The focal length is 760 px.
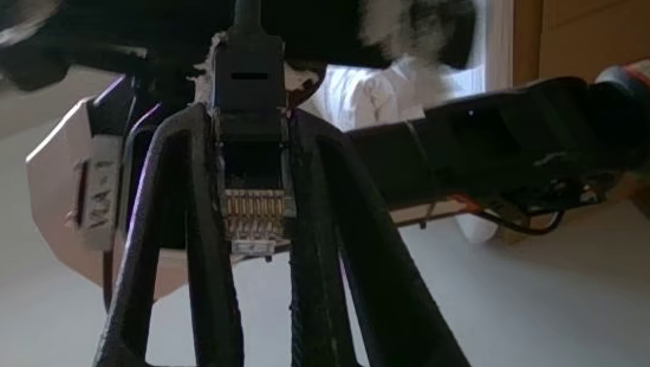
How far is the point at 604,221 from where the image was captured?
218.0 centimetres

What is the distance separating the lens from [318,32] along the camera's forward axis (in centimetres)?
21.5

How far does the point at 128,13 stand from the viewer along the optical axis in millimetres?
202

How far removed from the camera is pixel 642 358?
191.3cm

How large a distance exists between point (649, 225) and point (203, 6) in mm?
2138

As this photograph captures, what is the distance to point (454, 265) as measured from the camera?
2.178m

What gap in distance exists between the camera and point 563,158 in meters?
0.585

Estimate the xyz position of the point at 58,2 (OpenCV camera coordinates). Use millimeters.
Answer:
(-73, -50, 200)

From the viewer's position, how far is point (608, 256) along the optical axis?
211.5 cm

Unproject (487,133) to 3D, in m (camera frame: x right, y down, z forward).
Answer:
(0.116, -0.038, 0.589)

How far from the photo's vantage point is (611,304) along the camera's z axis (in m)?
2.017

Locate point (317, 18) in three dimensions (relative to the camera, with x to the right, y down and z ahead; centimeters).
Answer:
(-0.3, -4.6, 21.4)

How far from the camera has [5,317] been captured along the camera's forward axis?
218.8 cm
